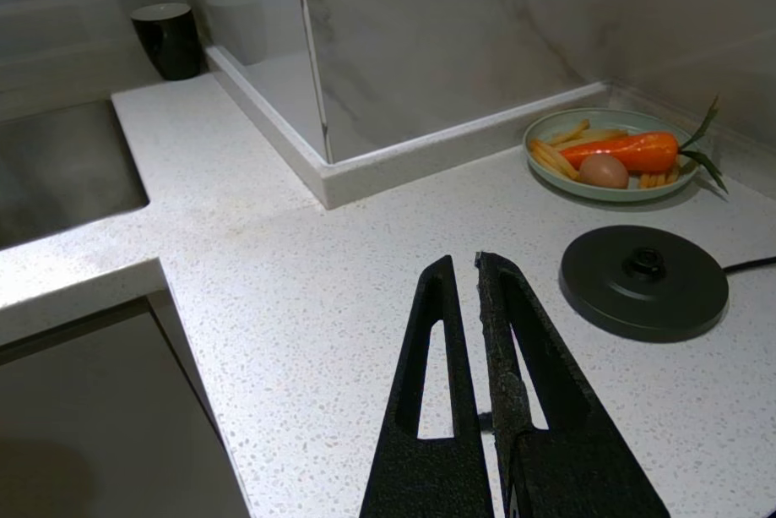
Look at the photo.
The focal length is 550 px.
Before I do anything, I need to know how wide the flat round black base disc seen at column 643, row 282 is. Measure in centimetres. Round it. approx. 14 cm
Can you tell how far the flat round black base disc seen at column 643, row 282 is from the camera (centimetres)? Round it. approx. 45 cm
